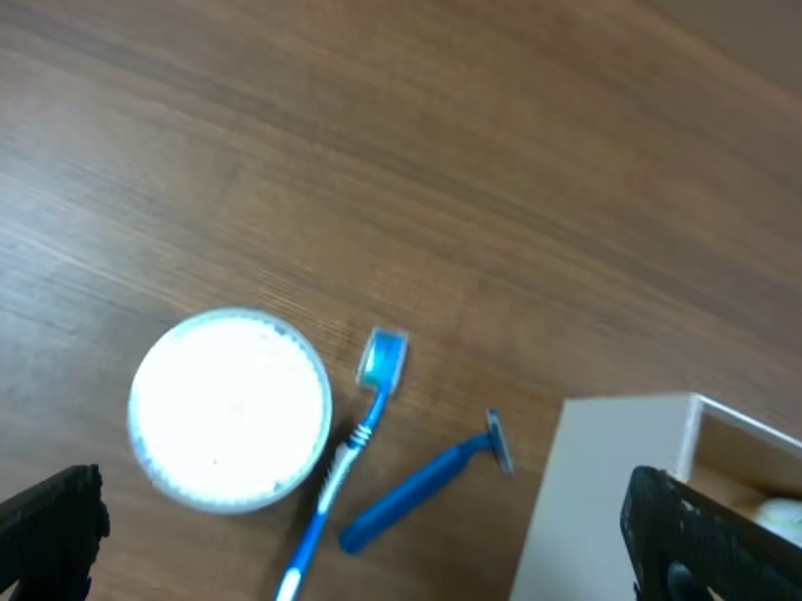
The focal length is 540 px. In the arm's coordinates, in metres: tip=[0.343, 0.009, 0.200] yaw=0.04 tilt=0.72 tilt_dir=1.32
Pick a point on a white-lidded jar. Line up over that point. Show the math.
White-lidded jar: pixel (229, 409)
Going straight down, the gripper lands at: (283, 455)
Gap right in the image ≈ -0.022 m
Gap up in the image ≈ 0.018 m
Image right, in the arm's axes = (cos(yaw), sin(yaw)) = (cos(0.04), sin(0.04)) = (0.999, 0.040)
Image up, in the arm's axes = (-sin(yaw), cos(yaw)) = (-0.040, 0.999)
Move = gap right × image right + gap up × image up = -0.022 × (0.999, 0.040) + 0.018 × (-0.040, 0.999) = (-0.023, 0.017) m
New position = tip + move = (0.343, 0.009) + (-0.023, 0.017) = (0.320, 0.026) m
Length of the move = √((-0.023)² + 0.017²) = 0.029 m
Lined up to begin with (within 0.02 m)? 0.029 ≥ 0.02, so no
